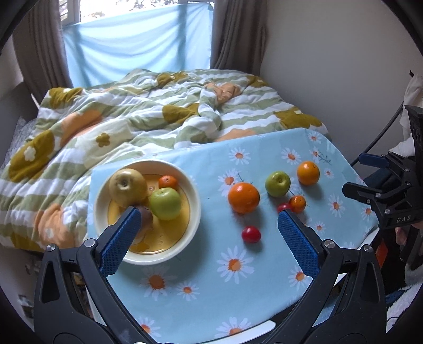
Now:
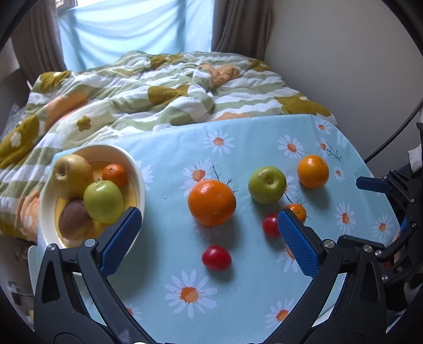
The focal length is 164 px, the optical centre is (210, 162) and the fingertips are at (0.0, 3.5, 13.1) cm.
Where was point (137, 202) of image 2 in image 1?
[189, 202]
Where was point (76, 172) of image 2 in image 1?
[138, 183]
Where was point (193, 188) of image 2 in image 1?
[231, 188]
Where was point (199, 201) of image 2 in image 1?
[237, 197]
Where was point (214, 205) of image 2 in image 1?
[248, 198]
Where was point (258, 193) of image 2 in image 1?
[273, 189]
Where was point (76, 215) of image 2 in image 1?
[143, 217]
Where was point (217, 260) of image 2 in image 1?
[251, 236]
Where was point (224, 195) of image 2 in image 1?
[253, 191]
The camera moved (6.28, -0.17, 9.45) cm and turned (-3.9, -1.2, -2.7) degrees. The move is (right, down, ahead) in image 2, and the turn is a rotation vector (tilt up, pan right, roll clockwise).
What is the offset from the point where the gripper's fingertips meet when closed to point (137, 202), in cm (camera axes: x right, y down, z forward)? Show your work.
In image 1: (189, 202)
Lens distortion: too large to triangulate
Depth ≈ 19.9 cm
Right of the camera ≈ -9.8 cm
Down from the camera ≈ 5.4 cm
Offset = (right, down, depth) - fingertips = (-9.8, 5.4, 19.9) - (0.0, 3.5, 13.1) = (-9.8, 1.9, 6.8) cm
Would closing now pinch that exact spot? no
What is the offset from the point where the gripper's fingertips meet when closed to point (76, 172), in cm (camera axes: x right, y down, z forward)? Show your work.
In image 1: (138, 183)
Lens distortion: too large to triangulate
Depth ≈ 16.4 cm
Right of the camera ≈ -17.9 cm
Down from the camera ≈ 1.4 cm
Offset = (right, down, depth) - fingertips = (-17.9, 1.4, 16.4) - (0.0, 3.5, 13.1) = (-17.9, -2.1, 3.3) cm
Would closing now pinch that exact spot? no
